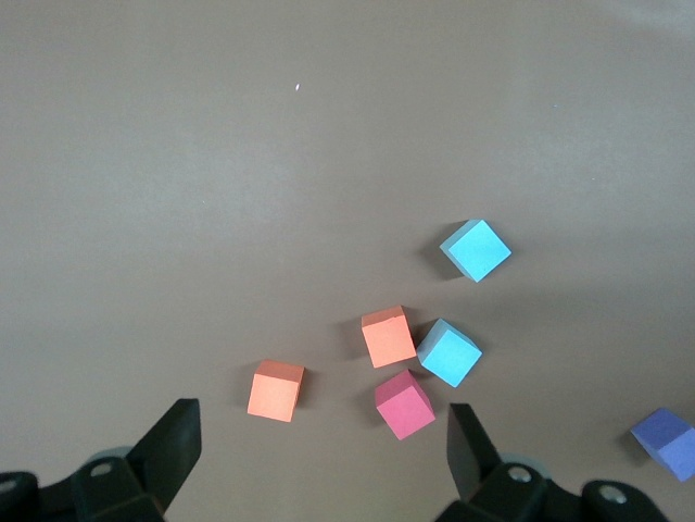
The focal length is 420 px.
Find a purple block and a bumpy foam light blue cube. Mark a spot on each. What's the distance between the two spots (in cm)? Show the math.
Purple block: at (667, 437), depth ≈ 59.2 cm
Bumpy foam light blue cube: at (474, 249), depth ≈ 54.5 cm
Difference across the image ≈ 39.2 cm
Depth difference = 59.2 - 54.5 = 4.7 cm
Distance = √(difference across the image² + depth difference²) = √(39.2² + 4.7²) = 39.5 cm
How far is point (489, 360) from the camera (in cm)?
62.9
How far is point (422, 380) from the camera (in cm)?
63.4
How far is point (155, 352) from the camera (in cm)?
62.9
